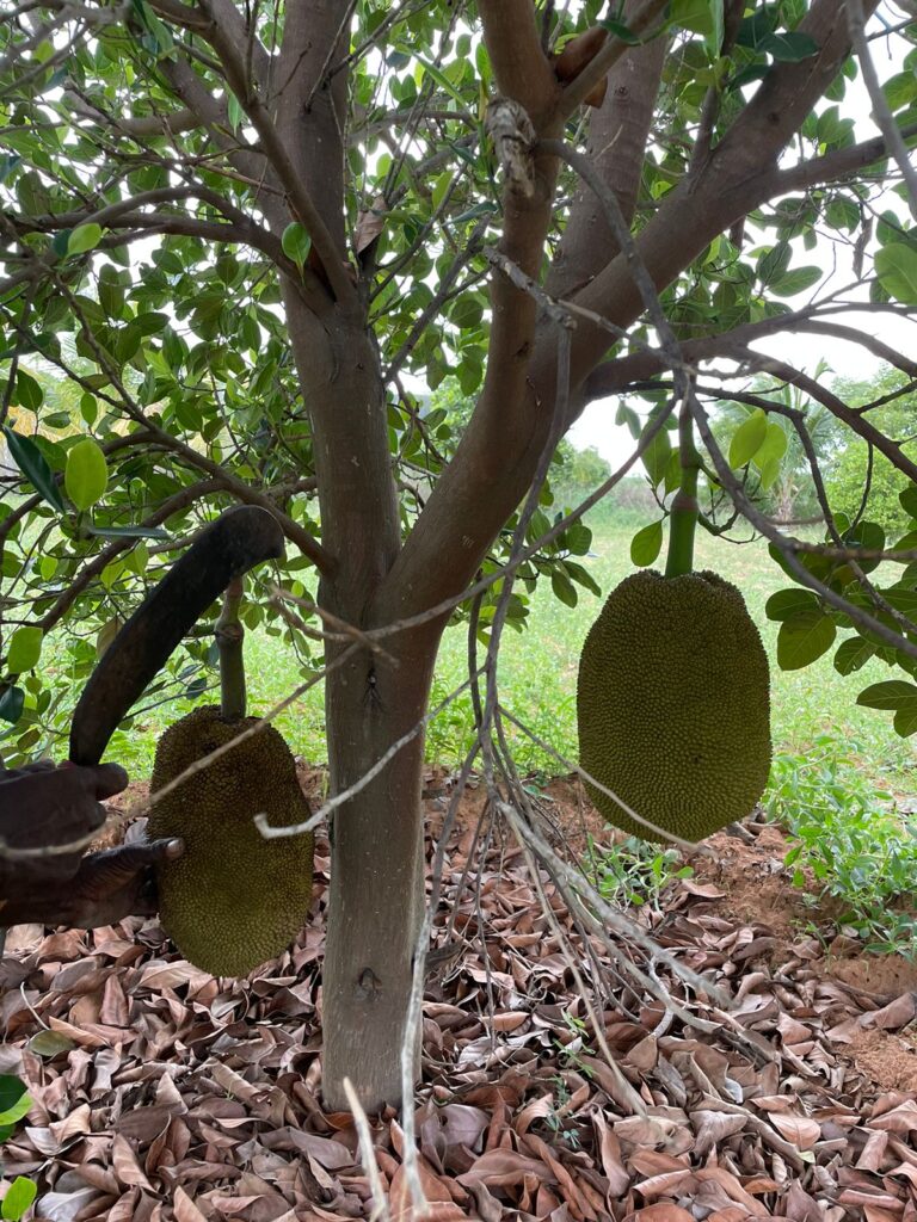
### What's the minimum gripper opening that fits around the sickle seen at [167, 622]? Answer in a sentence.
From the image, the width of the sickle seen at [167, 622] is estimated at 6.1cm.

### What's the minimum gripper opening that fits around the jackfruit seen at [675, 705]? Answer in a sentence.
From the image, the width of the jackfruit seen at [675, 705] is estimated at 24.6cm.

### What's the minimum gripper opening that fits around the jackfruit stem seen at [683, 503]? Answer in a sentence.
From the image, the width of the jackfruit stem seen at [683, 503] is estimated at 3.2cm.

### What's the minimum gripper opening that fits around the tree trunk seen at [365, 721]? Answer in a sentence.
From the image, the width of the tree trunk seen at [365, 721] is estimated at 13.2cm.

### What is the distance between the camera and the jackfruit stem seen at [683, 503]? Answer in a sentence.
The distance between the lens and the jackfruit stem seen at [683, 503] is 168.4cm.

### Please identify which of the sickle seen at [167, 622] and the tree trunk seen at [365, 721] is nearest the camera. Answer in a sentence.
Of the sickle seen at [167, 622] and the tree trunk seen at [365, 721], the shallower in depth is the sickle.

